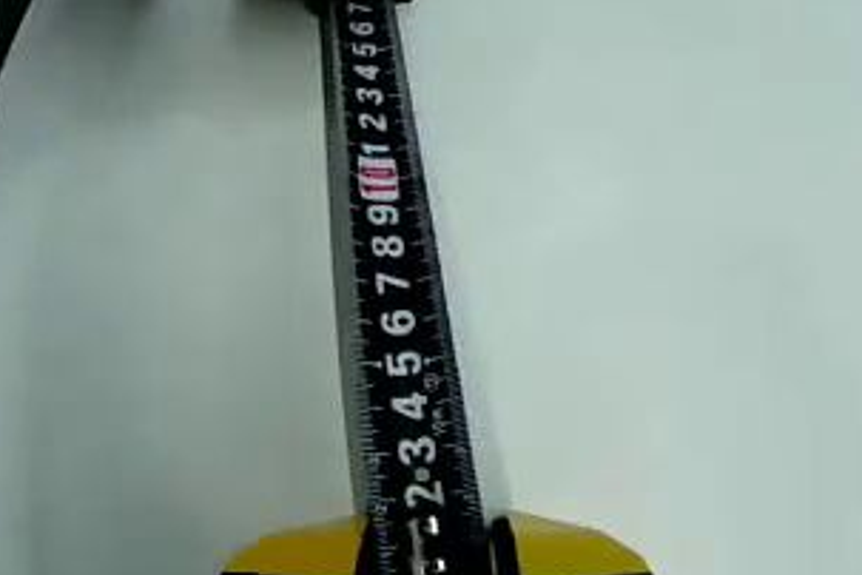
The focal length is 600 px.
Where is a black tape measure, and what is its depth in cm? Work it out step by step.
Position in the image: (405, 402)
Endpoints: (342, 306), (443, 288)
Size in pixels = sqrt((443 - 342)^2 + (306 - 288)^2) = 103 px
Physical size: about 2.4 cm
Depth = focal length * physical size / size in pixels = 600 * 2.4 / 103 = 14.0 cm
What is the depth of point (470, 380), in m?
0.141
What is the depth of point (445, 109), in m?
0.180
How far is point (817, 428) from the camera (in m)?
0.129
